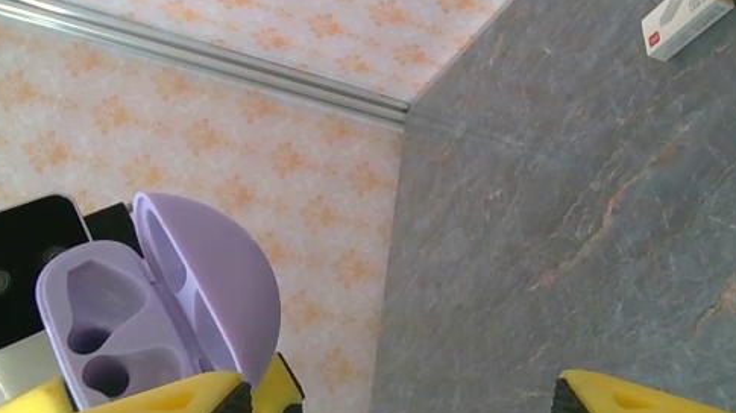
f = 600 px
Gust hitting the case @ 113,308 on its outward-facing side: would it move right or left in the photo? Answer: right
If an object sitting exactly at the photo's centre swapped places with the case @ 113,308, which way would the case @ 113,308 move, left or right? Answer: right
